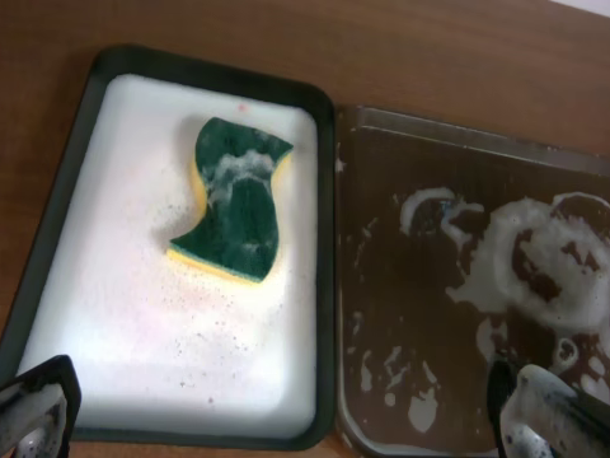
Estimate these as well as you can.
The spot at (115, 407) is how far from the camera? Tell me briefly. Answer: The spot at (115, 407) appears at a camera distance of 9.0 inches.
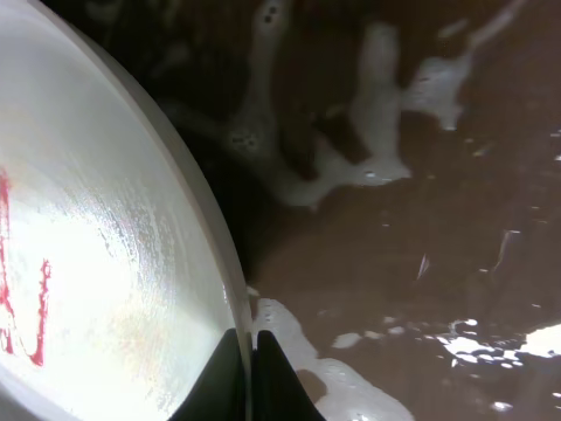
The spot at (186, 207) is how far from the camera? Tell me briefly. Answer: The spot at (186, 207) appears at a camera distance of 4.0 inches.
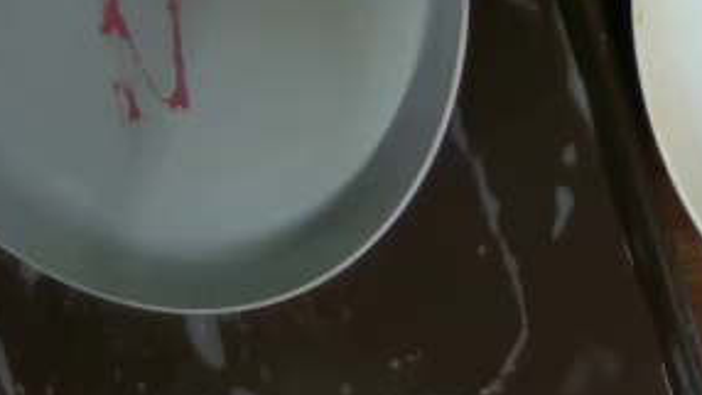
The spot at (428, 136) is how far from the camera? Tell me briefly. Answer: The spot at (428, 136) appears at a camera distance of 7.6 inches.
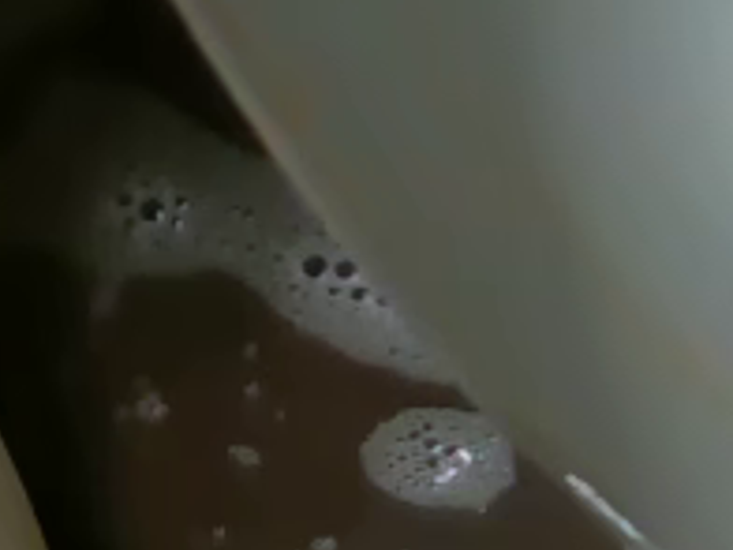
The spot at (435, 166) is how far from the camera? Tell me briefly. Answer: The spot at (435, 166) appears at a camera distance of 2.9 inches.
